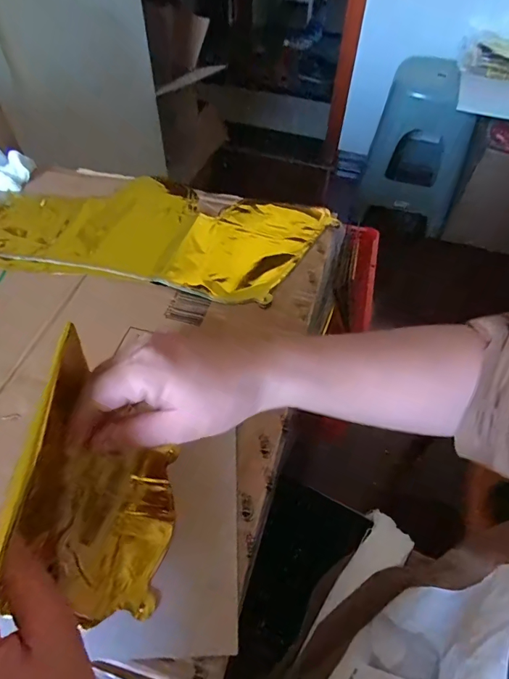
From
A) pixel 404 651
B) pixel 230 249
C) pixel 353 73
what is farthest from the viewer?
pixel 353 73

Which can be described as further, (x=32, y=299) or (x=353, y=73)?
(x=353, y=73)

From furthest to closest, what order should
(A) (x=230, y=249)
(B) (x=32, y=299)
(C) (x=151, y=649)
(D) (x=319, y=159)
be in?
(D) (x=319, y=159)
(A) (x=230, y=249)
(B) (x=32, y=299)
(C) (x=151, y=649)

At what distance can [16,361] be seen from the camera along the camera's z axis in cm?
37.8

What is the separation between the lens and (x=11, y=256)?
18.60 inches

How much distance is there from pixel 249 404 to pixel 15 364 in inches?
9.64

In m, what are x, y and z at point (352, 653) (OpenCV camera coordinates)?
(0.076, 0.244, 0.314)

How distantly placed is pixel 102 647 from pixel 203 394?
0.173m

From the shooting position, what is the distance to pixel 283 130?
2095 mm

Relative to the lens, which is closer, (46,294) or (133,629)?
(133,629)

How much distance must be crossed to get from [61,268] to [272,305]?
233 mm

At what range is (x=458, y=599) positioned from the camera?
27.9cm

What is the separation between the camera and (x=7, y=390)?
14.28 inches

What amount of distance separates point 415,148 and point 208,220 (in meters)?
1.398

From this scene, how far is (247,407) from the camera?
25.9 cm

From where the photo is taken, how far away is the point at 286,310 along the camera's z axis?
438 millimetres

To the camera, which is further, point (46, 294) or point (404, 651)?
point (46, 294)

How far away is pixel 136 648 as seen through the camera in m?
0.254

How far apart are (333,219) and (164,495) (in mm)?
376

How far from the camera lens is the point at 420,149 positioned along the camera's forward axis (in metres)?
1.590

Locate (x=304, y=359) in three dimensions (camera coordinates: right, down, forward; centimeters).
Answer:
(3.3, 1.4, 27.9)

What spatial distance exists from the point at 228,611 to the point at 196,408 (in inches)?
5.60

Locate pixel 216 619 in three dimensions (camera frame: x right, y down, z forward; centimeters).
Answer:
(-2.5, 18.4, 26.7)
